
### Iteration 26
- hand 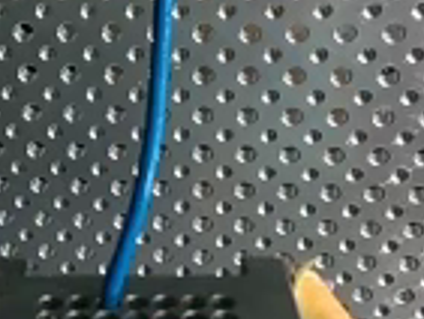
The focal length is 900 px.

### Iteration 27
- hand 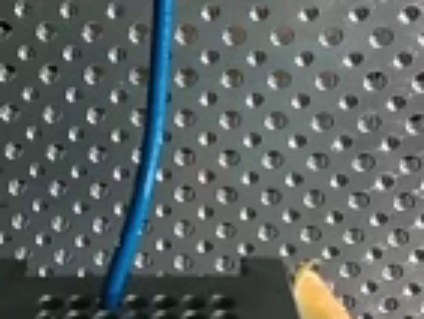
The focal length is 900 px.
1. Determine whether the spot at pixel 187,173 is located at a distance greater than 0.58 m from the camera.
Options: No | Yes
No
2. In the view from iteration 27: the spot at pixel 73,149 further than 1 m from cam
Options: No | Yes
No
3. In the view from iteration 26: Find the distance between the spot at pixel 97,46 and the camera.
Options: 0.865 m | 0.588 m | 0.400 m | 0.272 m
0.400 m
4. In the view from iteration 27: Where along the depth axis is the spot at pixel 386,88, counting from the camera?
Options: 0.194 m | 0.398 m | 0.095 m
0.398 m
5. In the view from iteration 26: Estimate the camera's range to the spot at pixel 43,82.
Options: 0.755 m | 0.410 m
0.410 m
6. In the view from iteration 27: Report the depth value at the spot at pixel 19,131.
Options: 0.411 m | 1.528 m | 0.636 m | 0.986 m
0.411 m
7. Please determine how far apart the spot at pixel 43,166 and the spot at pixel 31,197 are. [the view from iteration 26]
0.019 m.
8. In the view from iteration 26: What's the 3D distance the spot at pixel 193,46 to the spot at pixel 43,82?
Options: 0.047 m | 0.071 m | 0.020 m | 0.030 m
0.071 m
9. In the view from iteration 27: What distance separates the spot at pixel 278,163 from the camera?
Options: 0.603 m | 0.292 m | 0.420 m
0.420 m
